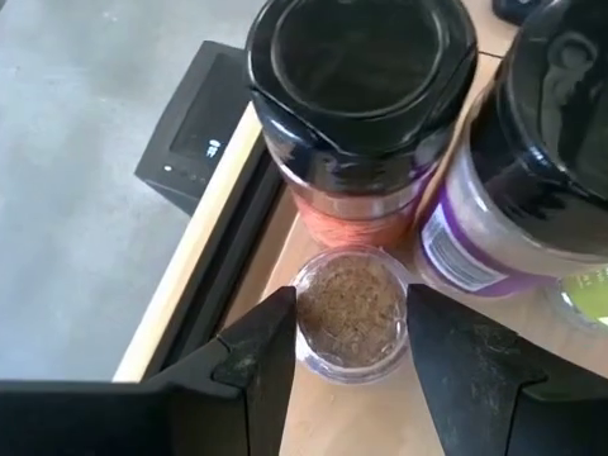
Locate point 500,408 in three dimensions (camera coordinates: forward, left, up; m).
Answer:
(0.061, -0.030, -0.027)

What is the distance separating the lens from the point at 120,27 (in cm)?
117.5

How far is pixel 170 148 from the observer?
1.760ft

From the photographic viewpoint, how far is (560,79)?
0.222ft

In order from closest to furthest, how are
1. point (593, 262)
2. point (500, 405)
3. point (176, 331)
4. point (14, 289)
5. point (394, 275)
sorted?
point (500, 405)
point (593, 262)
point (394, 275)
point (176, 331)
point (14, 289)

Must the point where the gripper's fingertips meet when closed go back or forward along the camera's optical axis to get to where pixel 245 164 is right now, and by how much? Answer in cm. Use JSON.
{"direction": "forward", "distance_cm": 9.1}

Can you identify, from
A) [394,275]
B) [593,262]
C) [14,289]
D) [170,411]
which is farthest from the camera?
[14,289]

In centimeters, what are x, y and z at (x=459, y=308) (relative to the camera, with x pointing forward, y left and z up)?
(8.5, -3.3, -1.7)

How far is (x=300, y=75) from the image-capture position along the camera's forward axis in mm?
77

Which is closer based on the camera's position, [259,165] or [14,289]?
[259,165]

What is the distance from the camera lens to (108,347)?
951 millimetres

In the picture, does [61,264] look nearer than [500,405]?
No

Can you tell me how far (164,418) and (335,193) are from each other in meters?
0.068

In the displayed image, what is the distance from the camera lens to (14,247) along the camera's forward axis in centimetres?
104.9

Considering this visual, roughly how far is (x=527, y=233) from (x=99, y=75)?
1298 millimetres

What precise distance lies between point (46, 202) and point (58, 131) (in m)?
0.202

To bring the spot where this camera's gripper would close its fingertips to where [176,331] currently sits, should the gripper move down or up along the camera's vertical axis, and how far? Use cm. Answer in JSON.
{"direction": "down", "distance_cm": 2.7}

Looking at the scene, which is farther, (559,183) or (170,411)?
(559,183)

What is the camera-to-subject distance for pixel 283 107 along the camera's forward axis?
0.249ft

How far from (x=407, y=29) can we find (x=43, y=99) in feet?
4.412

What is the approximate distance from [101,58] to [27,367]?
83.1cm

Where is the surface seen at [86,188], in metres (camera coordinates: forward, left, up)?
(1.064, 0.560, 0.103)

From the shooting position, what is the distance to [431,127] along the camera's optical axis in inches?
3.02

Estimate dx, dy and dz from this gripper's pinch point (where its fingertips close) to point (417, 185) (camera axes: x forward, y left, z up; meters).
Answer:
(-0.008, -0.016, 0.031)

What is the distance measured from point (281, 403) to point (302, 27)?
2.91 inches

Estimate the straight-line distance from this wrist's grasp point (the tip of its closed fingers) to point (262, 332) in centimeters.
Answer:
3.9

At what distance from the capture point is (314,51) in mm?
78
